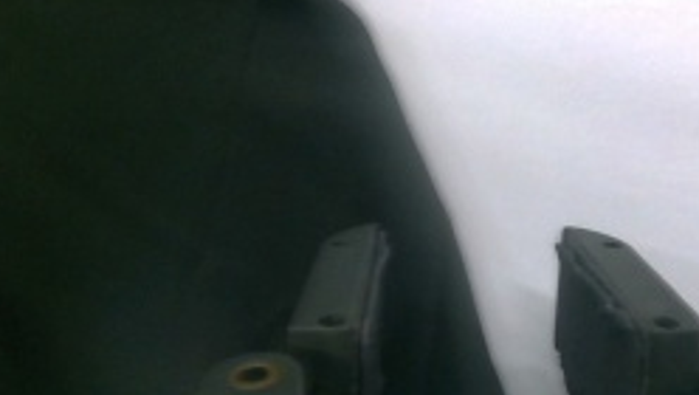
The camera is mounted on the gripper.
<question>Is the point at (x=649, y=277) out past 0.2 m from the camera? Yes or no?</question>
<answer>no</answer>
